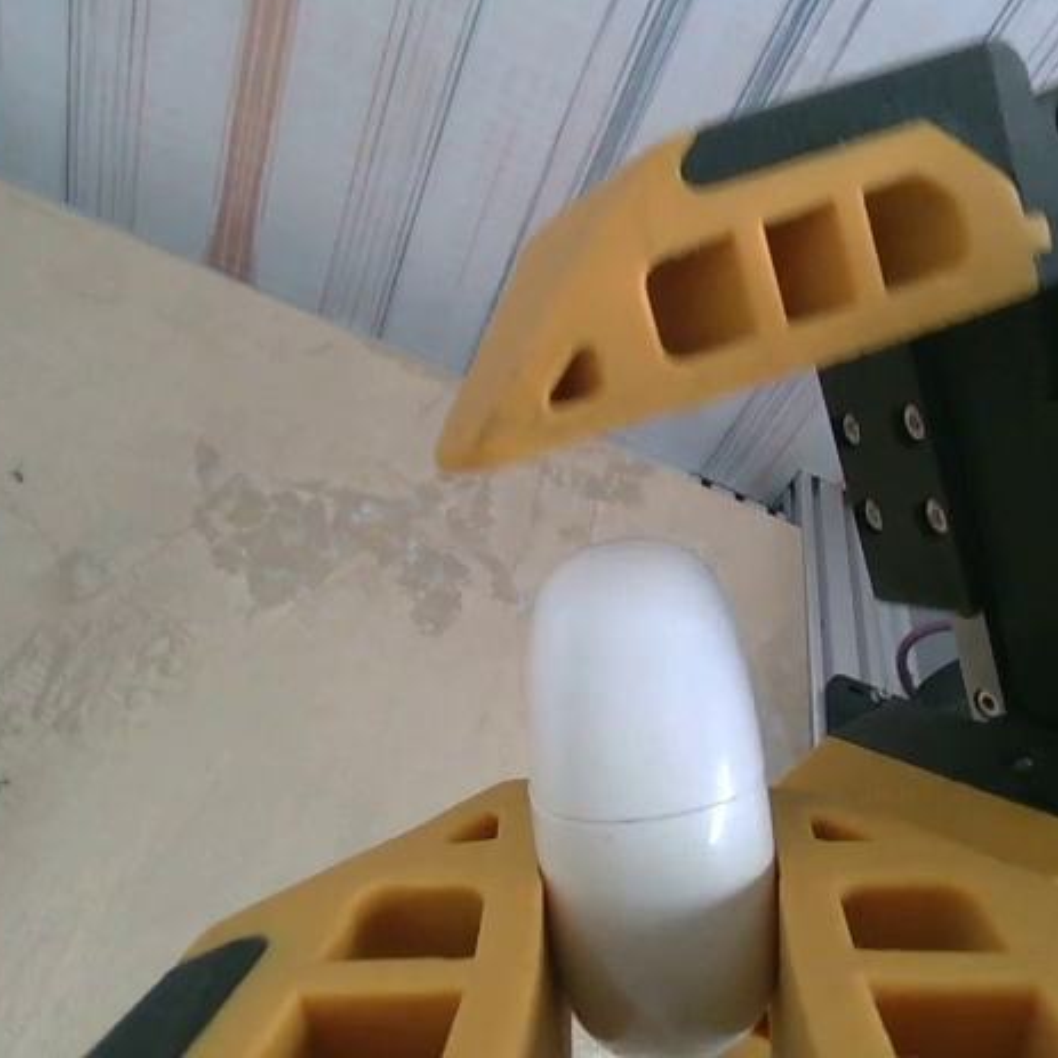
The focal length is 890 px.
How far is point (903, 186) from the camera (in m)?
0.093
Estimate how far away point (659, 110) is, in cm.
57.7
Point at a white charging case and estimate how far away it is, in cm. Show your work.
Pixel: (640, 762)
Endpoints: (534, 812), (766, 789)
Apparent size = sqrt((766 - 534)^2 + (812 - 789)^2) = 233 px
Real size: about 1.9 cm
Depth = focal length * real size / apparent size = 890 * 1.9 / 233 = 7.3 cm
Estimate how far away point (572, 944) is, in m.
0.068
